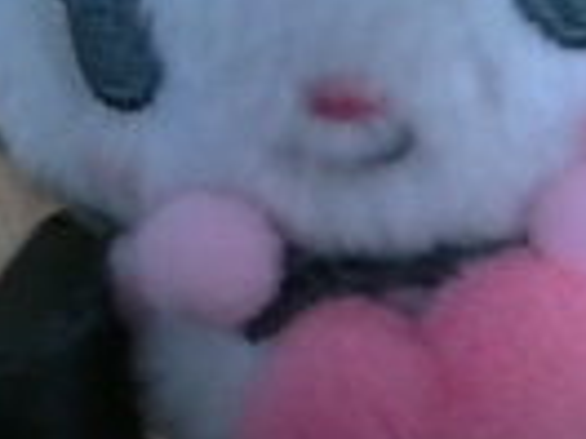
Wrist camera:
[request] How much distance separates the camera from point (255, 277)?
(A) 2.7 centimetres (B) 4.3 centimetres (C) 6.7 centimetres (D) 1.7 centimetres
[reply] (C)
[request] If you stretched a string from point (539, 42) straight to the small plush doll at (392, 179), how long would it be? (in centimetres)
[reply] 1.3 centimetres
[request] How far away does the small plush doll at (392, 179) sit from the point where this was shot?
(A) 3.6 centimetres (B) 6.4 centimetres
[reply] (B)
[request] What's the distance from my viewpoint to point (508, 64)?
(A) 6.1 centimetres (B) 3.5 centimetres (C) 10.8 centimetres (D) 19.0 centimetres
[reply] (A)
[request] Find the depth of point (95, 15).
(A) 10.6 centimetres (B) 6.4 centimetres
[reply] (B)
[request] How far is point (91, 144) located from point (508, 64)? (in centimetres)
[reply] 2.9 centimetres
